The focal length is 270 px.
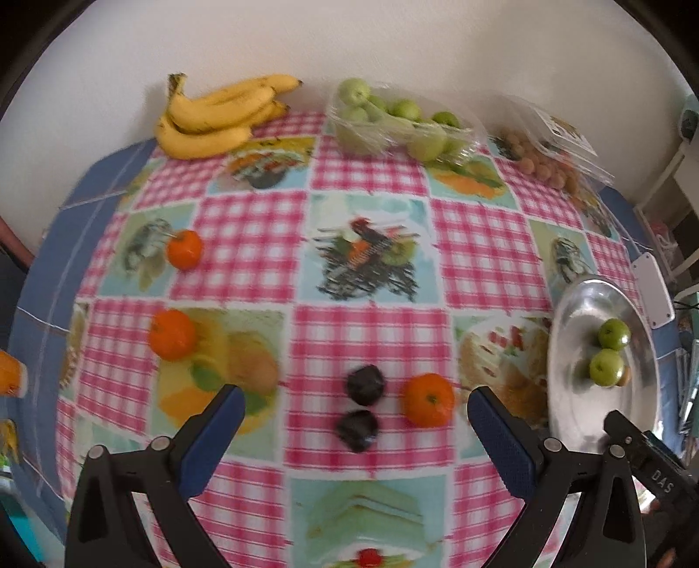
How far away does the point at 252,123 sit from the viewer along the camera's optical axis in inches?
10.82

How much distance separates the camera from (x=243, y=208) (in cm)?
23.8

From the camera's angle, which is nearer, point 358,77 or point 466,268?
point 466,268

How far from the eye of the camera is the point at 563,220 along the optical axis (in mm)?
258

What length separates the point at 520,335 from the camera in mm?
199

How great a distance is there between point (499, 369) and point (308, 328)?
154 millimetres

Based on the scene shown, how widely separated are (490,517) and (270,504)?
0.165 metres

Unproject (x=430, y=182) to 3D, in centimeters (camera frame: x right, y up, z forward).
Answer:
(8.2, 13.4, 26.0)

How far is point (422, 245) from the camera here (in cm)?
22.9

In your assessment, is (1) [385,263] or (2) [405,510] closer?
(2) [405,510]

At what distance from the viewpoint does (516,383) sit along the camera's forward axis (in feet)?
0.602

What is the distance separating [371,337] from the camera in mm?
195

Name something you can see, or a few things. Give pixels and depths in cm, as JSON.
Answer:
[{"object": "worktop", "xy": [367, 226], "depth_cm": 23.4}]

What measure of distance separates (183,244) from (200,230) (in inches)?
1.79

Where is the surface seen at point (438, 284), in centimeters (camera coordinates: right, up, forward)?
(7.0, 1.9, 21.4)

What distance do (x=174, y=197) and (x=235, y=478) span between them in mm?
298

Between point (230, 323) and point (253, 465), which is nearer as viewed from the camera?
point (253, 465)

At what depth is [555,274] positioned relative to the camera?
0.227 m
